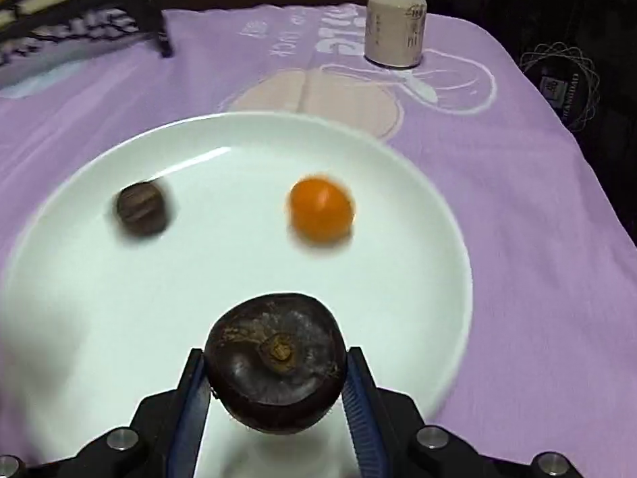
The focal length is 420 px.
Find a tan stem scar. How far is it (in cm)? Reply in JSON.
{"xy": [281, 351], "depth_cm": 11.2}
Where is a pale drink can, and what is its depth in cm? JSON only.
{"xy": [395, 24], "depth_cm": 36.5}
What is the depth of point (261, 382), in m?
0.108
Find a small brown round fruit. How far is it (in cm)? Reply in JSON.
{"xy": [142, 208], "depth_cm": 24.4}
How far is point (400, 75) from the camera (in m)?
0.390
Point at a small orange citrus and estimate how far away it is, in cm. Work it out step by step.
Pixel: (319, 208)
Edge pixels: (321, 175), (321, 246)
Apparent size = 246 - 175 = 71 px
True size ≈ 4.0 cm
Depth = focal length × true size / apparent size = 420 × 4.0 / 71 = 23.7 cm
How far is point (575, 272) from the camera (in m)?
0.214
